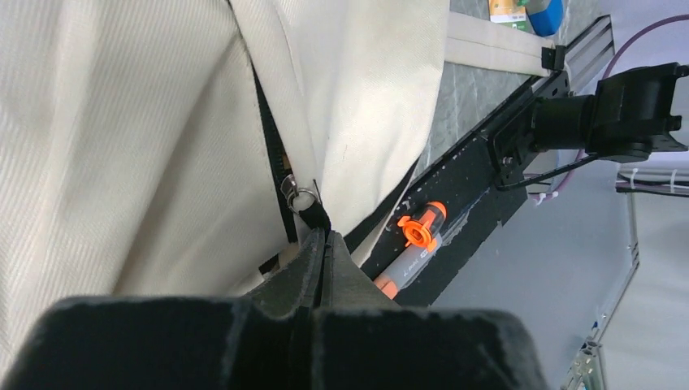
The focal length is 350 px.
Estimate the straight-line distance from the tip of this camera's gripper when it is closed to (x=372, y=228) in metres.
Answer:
0.11

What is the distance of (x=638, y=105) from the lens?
0.33 metres

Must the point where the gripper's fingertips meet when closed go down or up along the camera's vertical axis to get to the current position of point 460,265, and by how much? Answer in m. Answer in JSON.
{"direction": "down", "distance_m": 0.057}

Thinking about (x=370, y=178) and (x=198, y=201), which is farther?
(x=370, y=178)

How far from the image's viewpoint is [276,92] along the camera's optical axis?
0.13m

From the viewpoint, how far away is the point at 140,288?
13.0 centimetres

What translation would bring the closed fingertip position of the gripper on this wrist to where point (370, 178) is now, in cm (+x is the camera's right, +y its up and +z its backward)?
(2.5, 3.1, -9.6)

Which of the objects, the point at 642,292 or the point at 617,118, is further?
the point at 642,292

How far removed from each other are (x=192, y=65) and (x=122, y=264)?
7.3 centimetres

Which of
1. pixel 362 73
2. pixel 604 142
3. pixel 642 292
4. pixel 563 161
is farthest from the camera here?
pixel 642 292

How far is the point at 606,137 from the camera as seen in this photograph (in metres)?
0.35

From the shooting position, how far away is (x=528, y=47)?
42.2cm

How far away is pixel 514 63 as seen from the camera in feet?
1.35

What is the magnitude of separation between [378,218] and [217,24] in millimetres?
173

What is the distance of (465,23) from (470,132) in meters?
0.11

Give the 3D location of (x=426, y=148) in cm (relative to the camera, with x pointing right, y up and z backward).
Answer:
(8.0, 4.7, -33.8)

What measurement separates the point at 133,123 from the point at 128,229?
37 millimetres

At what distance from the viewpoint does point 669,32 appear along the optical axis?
0.52 meters

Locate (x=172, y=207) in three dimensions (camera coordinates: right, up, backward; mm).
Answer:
(-64, -4, -131)

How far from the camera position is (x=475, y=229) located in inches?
15.54

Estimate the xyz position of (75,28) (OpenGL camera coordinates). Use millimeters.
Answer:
(-69, 44, -90)

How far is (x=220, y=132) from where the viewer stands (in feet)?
0.44

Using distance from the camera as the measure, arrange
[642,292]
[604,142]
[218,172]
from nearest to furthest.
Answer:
[218,172]
[604,142]
[642,292]

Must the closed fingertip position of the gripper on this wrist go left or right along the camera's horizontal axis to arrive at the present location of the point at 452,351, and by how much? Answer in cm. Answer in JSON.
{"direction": "right", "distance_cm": 1.6}

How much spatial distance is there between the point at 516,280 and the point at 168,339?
508 mm

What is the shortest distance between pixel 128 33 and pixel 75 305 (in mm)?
91
